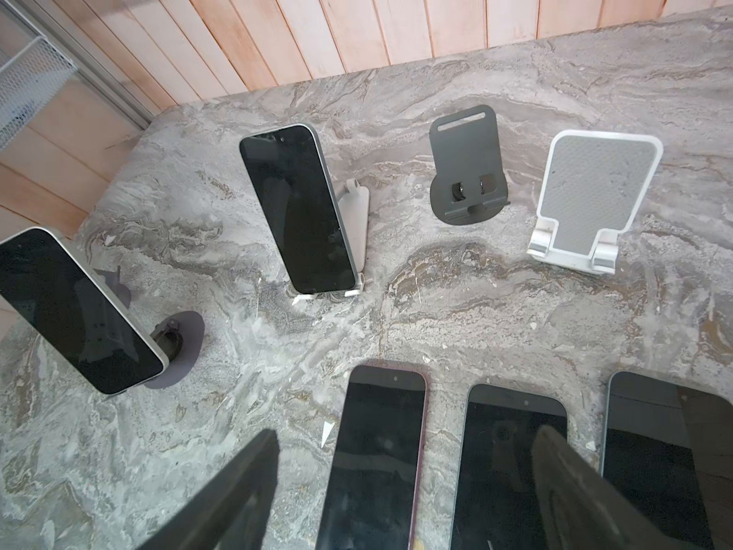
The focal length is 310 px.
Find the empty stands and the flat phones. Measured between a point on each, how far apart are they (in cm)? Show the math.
Empty stands: at (466, 162), depth ≈ 27.6 cm
Flat phones: at (381, 453), depth ≈ 24.0 cm
Gap across the image ≈ 23.6 cm
Depth gap = 27.6 - 24.0 = 3.6 cm
Distance = √(gap across the image² + depth gap²) = √(23.6² + 3.6²) = 23.9 cm
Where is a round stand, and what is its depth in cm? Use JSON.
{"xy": [181, 343], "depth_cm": 35.3}
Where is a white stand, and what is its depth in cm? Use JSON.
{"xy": [356, 210], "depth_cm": 35.8}
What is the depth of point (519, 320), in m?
0.263
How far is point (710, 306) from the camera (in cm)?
23.0
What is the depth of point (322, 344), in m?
0.305
